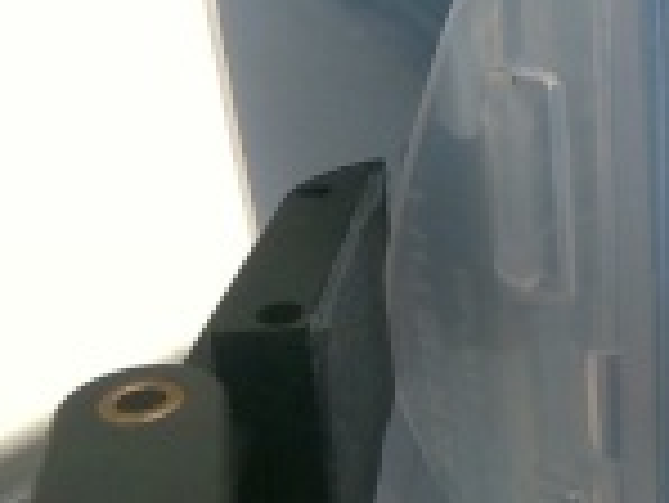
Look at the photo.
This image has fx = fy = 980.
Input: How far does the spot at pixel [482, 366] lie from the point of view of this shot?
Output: Along the camera's viewing axis, the spot at pixel [482, 366] is 5.5 in out.
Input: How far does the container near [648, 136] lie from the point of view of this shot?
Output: Along the camera's viewing axis, the container near [648, 136] is 4.1 in out.
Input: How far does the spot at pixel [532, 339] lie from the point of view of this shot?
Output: Along the camera's viewing axis, the spot at pixel [532, 339] is 5.0 in out.
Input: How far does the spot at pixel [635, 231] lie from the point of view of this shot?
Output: Along the camera's viewing axis, the spot at pixel [635, 231] is 4.4 in out.
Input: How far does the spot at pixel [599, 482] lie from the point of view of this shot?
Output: Along the camera's viewing axis, the spot at pixel [599, 482] is 5.3 in out.
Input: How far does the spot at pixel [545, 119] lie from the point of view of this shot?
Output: Along the camera's viewing axis, the spot at pixel [545, 119] is 4.3 in out.
